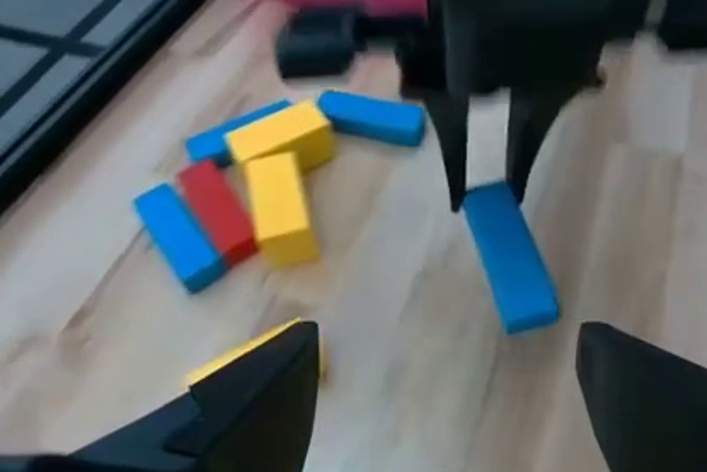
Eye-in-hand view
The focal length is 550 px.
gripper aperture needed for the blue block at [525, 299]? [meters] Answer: 0.026 m.
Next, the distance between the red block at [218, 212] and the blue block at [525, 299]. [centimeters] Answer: 19.2 cm.
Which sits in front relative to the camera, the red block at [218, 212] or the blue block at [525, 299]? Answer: The blue block.
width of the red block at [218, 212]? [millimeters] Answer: 26 mm.
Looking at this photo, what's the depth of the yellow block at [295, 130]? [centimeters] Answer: 34.2 cm.
